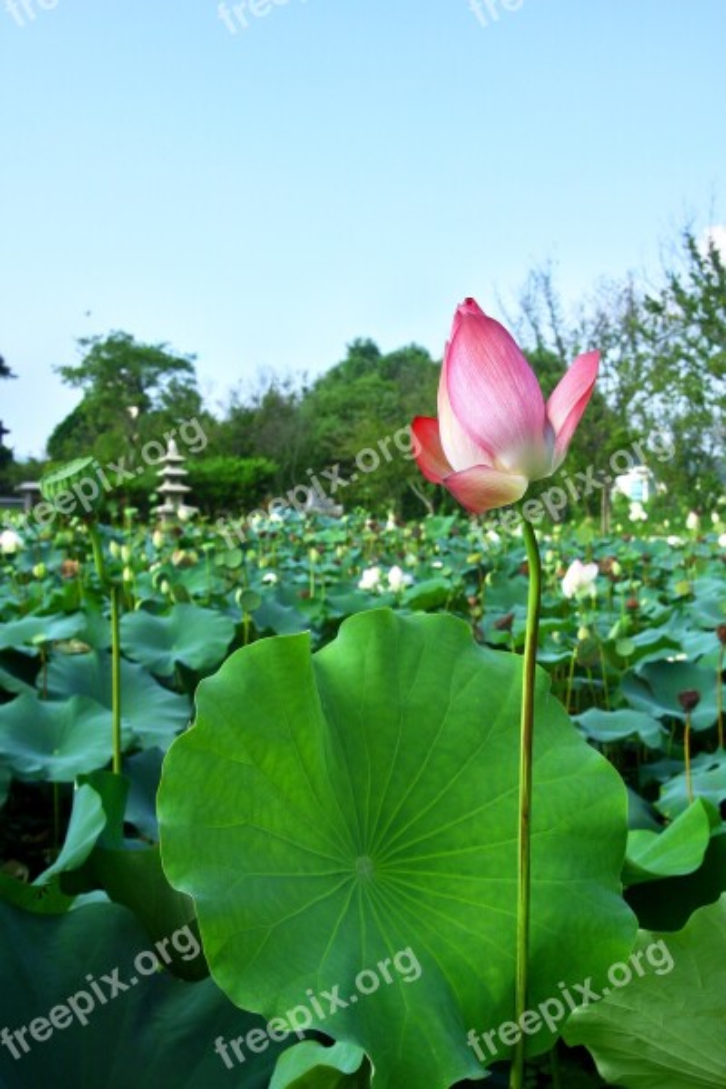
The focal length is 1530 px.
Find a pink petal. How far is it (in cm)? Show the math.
Position in the image: (492, 385)
Edges: (461, 305), (518, 451)
Apparent size = √((518 − 461)² + (451 − 305)²) = 157 px
Real size ≈ 13.4 cm
Distance from the camera = focal length × real size ÷ apparent size = 1530 × 13.4 ÷ 157 = 130.6 cm
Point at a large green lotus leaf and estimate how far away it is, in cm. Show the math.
Position in the image: (389, 839)
Edges: (200, 701), (585, 977)
Apparent size = √((585 − 200)² + (977 − 701)²) = 474 px
Real size ≈ 44.7 cm
Distance from the camera = focal length × real size ÷ apparent size = 1530 × 44.7 ÷ 474 = 144.3 cm
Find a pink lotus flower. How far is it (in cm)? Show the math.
Position in the image: (496, 416)
Edges: (474, 512), (514, 342)
Apparent size = √((514 − 474)² + (512 − 342)²) = 175 px
Real size ≈ 15.1 cm
Distance from the camera = focal length × real size ÷ apparent size = 1530 × 15.1 ÷ 175 = 132.0 cm
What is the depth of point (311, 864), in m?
1.43
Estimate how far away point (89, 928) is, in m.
1.47
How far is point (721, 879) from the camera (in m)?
1.68
